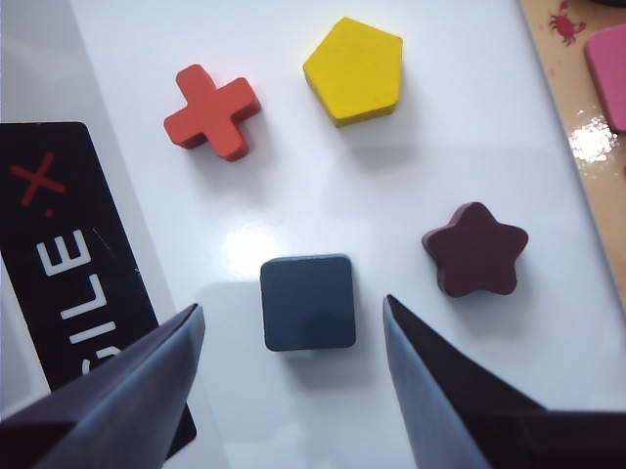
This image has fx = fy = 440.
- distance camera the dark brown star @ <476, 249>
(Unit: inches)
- The dark brown star @ <476, 249> sits about 6.1 inches away.
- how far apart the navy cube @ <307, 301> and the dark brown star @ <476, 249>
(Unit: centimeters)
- Straight line: 6.2 centimeters.
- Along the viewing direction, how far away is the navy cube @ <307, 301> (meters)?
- The camera is 0.159 meters from the navy cube @ <307, 301>.
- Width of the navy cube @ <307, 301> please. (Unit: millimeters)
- About 33 millimeters, judging by the image.
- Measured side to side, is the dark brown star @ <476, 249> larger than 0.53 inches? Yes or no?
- yes
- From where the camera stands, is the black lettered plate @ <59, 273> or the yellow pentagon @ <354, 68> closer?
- The yellow pentagon is the nearer one.
